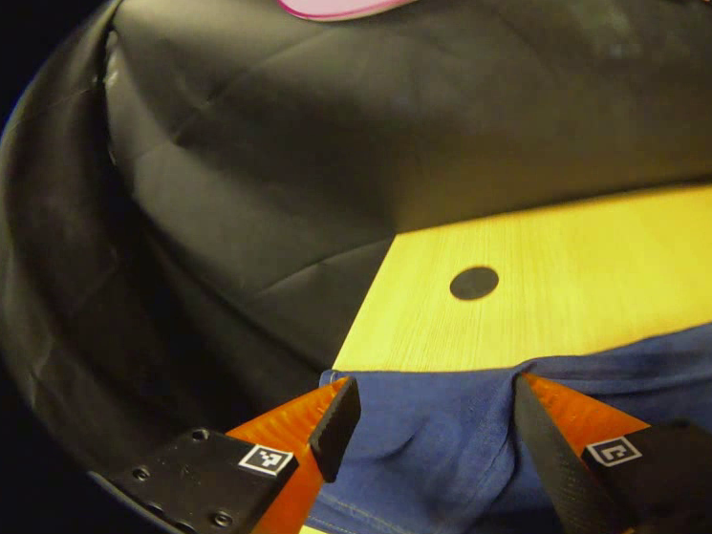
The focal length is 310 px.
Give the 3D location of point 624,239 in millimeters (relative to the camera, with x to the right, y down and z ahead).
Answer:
(284, -33, 234)

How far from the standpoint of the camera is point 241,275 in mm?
558

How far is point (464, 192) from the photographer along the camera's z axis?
356 millimetres

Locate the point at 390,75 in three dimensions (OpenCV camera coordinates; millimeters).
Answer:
(23, -234, 271)

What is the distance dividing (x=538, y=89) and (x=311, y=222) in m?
0.364

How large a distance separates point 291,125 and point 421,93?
6.66 inches

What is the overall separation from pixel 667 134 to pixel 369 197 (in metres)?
0.403

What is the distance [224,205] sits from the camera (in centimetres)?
46.5

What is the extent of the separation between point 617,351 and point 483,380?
0.110m

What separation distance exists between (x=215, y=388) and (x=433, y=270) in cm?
49.7

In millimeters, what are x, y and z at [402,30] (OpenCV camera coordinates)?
(27, -276, 223)

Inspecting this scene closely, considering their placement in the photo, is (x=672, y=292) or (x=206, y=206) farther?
(x=206, y=206)

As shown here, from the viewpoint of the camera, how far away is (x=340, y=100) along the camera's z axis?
12.20 inches

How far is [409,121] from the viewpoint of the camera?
0.309 meters

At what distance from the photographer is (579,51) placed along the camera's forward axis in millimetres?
167

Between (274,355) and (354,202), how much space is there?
0.439 m

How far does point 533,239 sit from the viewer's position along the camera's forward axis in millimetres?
313

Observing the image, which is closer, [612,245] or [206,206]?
[612,245]

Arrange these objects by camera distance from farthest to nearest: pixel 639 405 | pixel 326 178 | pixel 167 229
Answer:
pixel 167 229 → pixel 326 178 → pixel 639 405

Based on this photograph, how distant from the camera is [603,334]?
7.04 inches

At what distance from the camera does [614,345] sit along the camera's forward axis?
0.166 m

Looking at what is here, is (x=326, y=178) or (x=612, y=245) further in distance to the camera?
(x=326, y=178)

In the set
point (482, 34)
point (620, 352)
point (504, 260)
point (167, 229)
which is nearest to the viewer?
point (620, 352)
